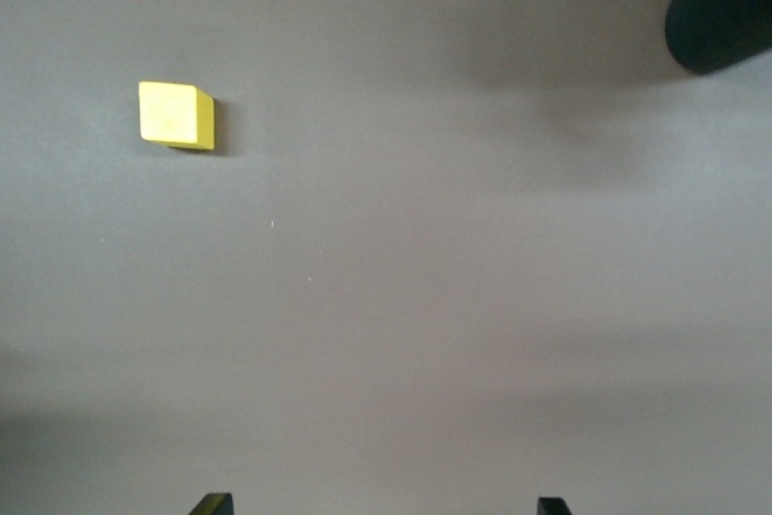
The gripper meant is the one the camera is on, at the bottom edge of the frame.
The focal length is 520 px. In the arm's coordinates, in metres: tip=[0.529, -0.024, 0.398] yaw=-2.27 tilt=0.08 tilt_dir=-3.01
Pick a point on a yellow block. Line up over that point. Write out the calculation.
Yellow block: pixel (176, 112)
Where the gripper would land: (390, 316)
Error right in the picture ≈ -0.184 m
Error up in the picture ≈ 0.197 m
Picture right, in the arm's axes = (cos(yaw), sin(yaw)) = (cos(-2.27), sin(-2.27)) = (-0.644, -0.765)
Picture up, in the arm's axes = (-sin(yaw), cos(yaw)) = (0.765, -0.644)
Move = error right × picture right + error up × picture up = -0.184 × (-0.644, -0.765) + 0.197 × (0.765, -0.644) = (0.269, 0.014) m
Target = tip + move = (0.529, -0.024) + (0.269, 0.014) = (0.798, -0.010) m
Length of the move = √(0.269² + 0.014²) = 0.269 m
Already lined up (within 0.02 m)? 0.269 ≥ 0.02, so no
